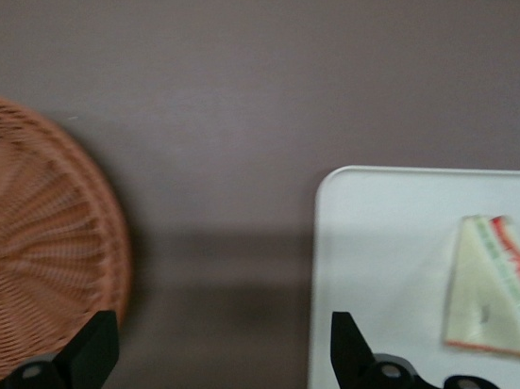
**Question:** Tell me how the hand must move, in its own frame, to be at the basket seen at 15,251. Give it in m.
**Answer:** 0.212m to the left, 0.026m down and 0.179m forward

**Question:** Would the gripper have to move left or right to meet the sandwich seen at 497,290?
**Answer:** right

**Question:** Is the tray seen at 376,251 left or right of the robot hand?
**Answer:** right

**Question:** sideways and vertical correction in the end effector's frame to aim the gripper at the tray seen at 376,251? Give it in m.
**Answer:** 0.140m to the right and 0.037m down

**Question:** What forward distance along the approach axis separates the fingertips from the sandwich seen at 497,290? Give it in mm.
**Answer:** roughly 184mm

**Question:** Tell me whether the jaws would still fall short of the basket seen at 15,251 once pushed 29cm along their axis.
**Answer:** no

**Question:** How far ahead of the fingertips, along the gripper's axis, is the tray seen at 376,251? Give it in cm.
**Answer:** roughly 21.3cm

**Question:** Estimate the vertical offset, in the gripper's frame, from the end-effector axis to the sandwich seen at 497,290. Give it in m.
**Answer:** 0.069m down

